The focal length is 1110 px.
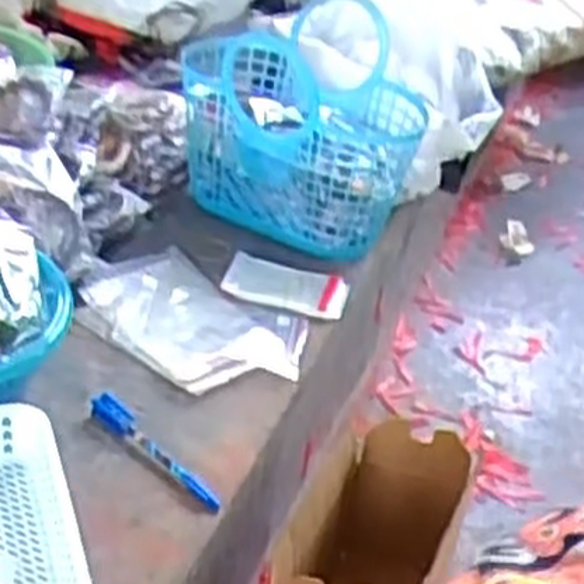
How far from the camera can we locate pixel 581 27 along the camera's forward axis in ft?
5.829

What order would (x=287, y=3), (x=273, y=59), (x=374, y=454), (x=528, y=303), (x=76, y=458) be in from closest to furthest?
(x=76, y=458) → (x=374, y=454) → (x=273, y=59) → (x=528, y=303) → (x=287, y=3)

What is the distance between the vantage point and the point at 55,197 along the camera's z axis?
1.117m

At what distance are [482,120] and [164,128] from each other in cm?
37.8

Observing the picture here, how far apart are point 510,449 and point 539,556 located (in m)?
1.015

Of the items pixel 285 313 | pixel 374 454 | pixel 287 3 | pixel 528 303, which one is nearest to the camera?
pixel 374 454

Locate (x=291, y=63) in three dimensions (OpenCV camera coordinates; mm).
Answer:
(-1, -256, 1263)

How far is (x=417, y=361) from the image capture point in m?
1.401

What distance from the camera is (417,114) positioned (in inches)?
48.23

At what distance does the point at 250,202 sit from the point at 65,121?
0.725 feet

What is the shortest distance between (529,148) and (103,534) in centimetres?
131.0

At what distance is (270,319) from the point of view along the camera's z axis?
1.117 metres

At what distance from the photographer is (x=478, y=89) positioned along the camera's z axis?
1412mm

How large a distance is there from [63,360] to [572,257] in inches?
36.13

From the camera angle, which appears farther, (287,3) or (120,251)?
(287,3)

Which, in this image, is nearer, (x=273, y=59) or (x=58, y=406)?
(x=58, y=406)

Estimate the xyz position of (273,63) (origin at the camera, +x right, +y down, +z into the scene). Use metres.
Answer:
(-0.022, -0.262, 1.290)

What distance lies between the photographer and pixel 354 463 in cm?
102.2

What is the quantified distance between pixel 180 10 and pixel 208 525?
3.427 feet

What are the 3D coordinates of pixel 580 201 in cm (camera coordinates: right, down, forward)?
(45.7, -14.3, 179.4)

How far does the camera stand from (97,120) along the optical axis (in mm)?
1248

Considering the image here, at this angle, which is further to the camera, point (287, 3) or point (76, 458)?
point (287, 3)

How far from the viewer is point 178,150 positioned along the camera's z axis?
1286mm
